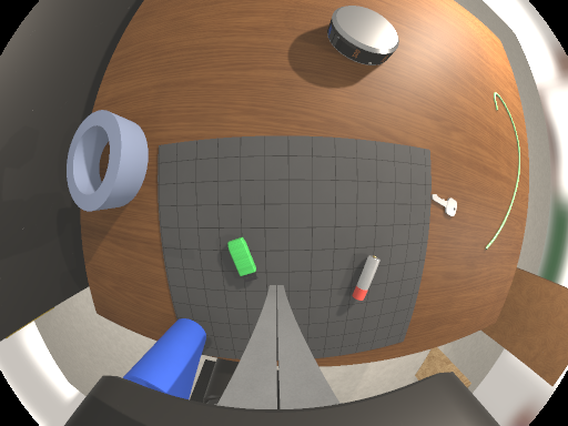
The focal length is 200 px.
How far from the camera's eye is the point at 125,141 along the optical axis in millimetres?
147

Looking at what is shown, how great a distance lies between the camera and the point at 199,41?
17.3 cm

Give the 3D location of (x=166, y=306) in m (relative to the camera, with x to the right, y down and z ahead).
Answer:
(-0.150, 0.120, 0.209)

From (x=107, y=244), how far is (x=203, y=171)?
0.181m

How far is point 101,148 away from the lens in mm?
179

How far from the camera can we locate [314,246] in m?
0.203

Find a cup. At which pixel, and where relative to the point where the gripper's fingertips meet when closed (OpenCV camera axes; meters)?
(172, 359), offset (-0.099, 0.077, -0.020)

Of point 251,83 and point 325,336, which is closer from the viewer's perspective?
point 251,83

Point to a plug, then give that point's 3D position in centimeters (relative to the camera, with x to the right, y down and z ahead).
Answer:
(242, 259), at (-4.1, 4.5, 19.3)

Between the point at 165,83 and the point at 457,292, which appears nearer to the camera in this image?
the point at 165,83

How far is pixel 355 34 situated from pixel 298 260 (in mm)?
253

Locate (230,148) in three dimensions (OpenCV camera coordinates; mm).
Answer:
(-54, -65, 189)

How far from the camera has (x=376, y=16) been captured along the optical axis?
0.142 meters

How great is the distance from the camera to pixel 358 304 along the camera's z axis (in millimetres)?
213

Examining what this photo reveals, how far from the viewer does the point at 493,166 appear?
0.202m

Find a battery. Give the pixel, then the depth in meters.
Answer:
(366,277), 0.195 meters

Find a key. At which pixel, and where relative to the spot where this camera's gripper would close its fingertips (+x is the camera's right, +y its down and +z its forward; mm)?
(446, 204), offset (217, -72, 48)

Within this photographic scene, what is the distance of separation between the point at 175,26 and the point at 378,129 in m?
0.310

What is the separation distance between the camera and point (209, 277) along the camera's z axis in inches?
8.02

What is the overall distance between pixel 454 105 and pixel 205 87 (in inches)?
13.23

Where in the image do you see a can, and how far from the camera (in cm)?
(362, 34), 14.6 cm

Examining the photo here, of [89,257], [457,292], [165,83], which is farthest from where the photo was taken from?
[457,292]
